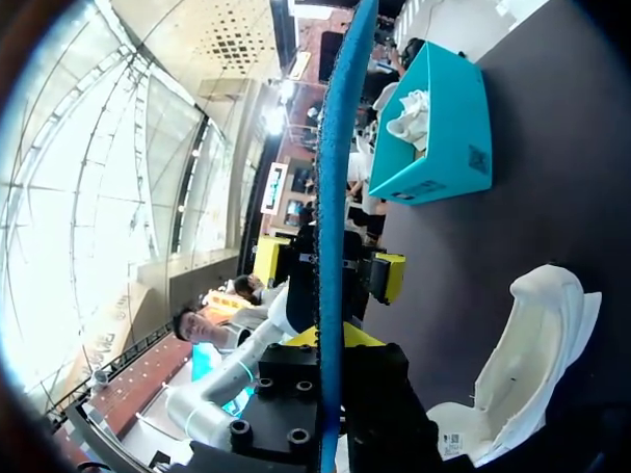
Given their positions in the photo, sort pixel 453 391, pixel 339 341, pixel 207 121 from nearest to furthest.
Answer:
pixel 339 341 < pixel 453 391 < pixel 207 121

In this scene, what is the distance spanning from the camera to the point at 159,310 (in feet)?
14.577

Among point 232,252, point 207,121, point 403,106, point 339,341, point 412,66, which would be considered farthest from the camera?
point 232,252

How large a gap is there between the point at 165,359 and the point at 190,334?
2.924m

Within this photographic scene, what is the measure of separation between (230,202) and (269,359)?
748.9cm

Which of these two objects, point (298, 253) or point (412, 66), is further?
point (412, 66)

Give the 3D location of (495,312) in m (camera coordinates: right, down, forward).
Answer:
(0.259, 0.110, 0.224)

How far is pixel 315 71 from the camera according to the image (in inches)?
196.77

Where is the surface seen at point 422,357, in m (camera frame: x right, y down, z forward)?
(0.229, 0.263, 0.382)

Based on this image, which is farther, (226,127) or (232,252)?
(232,252)

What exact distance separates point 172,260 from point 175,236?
2.175 ft

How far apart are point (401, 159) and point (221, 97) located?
6.637m

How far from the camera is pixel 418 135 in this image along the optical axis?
1.589 ft

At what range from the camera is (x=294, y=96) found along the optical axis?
5728 millimetres

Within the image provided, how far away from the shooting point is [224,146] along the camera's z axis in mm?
5940

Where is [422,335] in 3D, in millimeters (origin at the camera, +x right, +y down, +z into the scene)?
(236, 221, 410)

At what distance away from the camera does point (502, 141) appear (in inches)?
9.54

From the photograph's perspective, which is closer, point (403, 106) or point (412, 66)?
point (412, 66)

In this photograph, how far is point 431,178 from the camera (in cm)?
33.8

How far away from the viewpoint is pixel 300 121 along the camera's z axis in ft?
20.341

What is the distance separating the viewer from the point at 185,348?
9.946ft

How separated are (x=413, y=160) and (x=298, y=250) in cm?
60.3

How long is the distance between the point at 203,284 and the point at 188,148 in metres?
4.125
